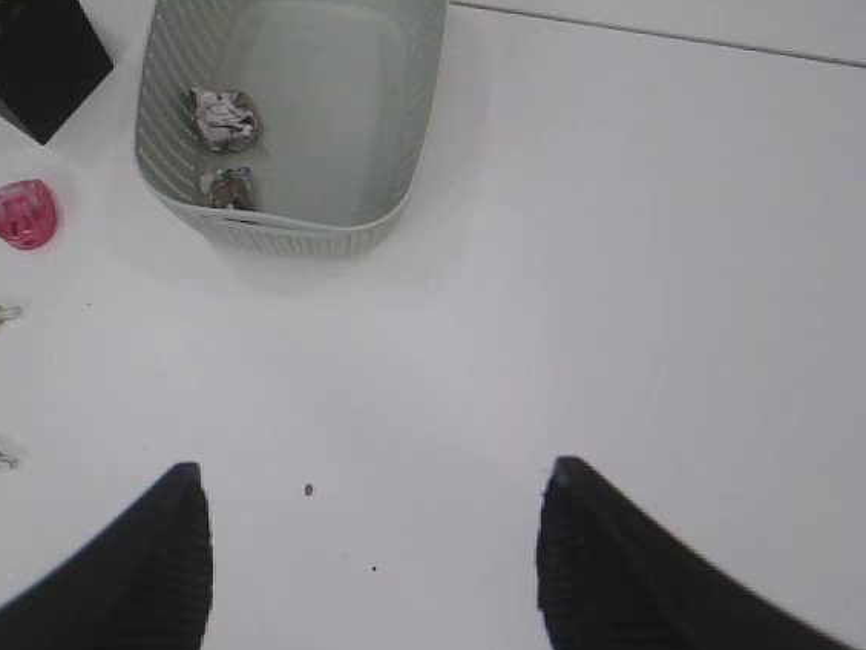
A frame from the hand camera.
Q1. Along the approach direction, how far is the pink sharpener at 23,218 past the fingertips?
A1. Still 34.9cm.

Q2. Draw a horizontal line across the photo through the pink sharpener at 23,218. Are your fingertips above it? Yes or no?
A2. No.

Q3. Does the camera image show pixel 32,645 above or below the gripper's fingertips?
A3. In the camera image, pixel 32,645 is below the gripper's fingertips.

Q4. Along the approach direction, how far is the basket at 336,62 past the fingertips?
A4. Still 43.0cm.

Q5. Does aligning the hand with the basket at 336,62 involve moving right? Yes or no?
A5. no

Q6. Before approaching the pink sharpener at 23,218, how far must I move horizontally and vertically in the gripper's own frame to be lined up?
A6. Move 20.3cm to the left and 5.9cm down.

